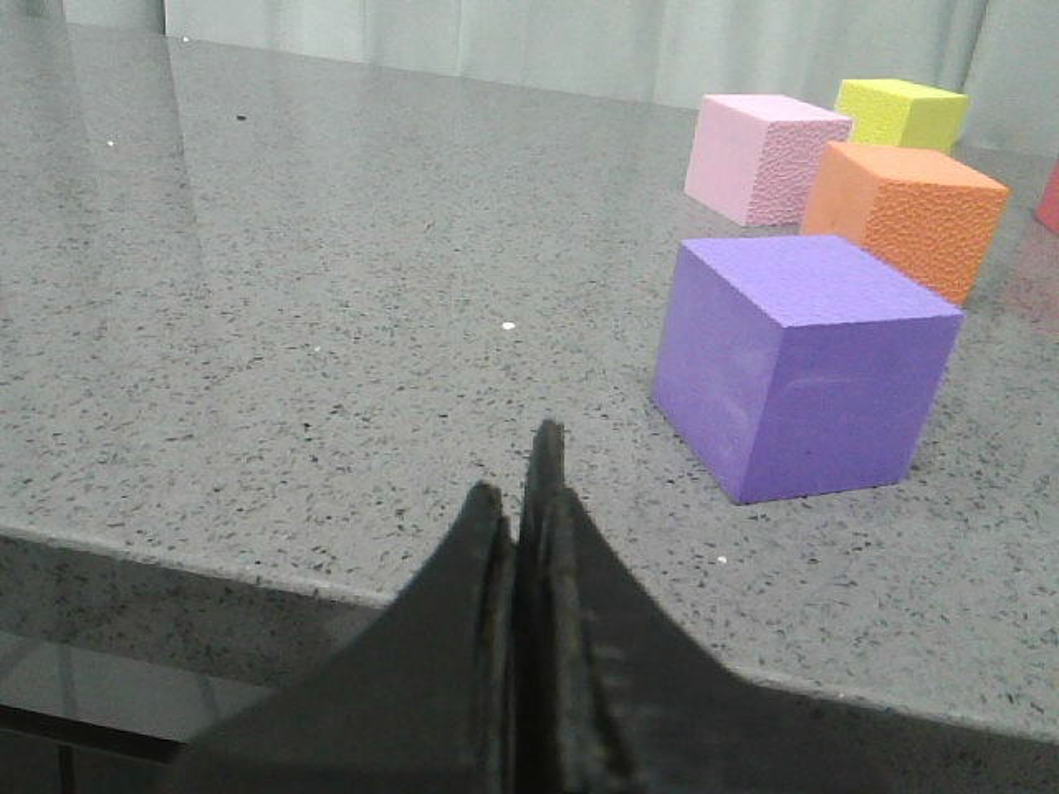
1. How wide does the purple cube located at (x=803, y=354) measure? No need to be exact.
3 inches
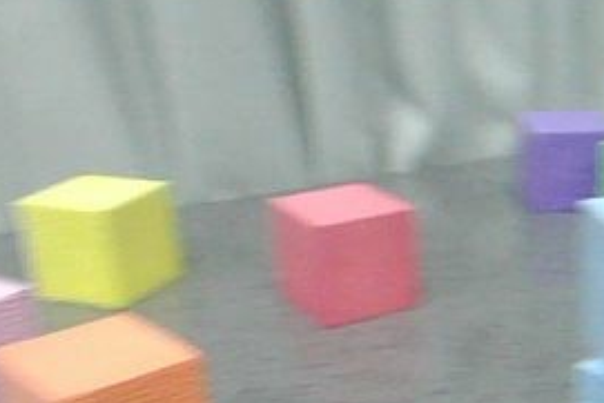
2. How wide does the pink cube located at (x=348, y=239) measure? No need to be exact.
3 inches
